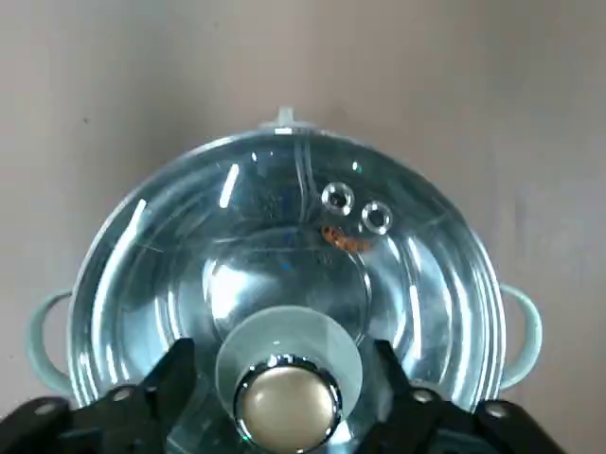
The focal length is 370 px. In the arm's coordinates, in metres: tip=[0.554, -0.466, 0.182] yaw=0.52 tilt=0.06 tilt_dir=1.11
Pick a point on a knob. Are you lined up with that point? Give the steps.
Knob: pixel (289, 407)
Where the gripper would land: (285, 351)
Error right in the picture ≈ 0.001 m
Error up in the picture ≈ -0.019 m
Picture right, in the arm's axes = (cos(yaw), sin(yaw)) = (cos(0.52), sin(0.52)) = (0.868, 0.497)
Picture up, in the arm's axes = (-sin(yaw), cos(yaw)) = (-0.497, 0.868)
Move = error right × picture right + error up × picture up = 0.001 × (0.868, 0.497) + (-0.019) × (-0.497, 0.868) = (0.010, -0.016) m
Goal = tip + move = (0.554, -0.466) + (0.010, -0.016) = (0.564, -0.482) m
Distance to move = √(0.010² + (-0.016)²) = 0.019 m
Lined up (within 0.02 m)? 0.019 < 0.02, so yes
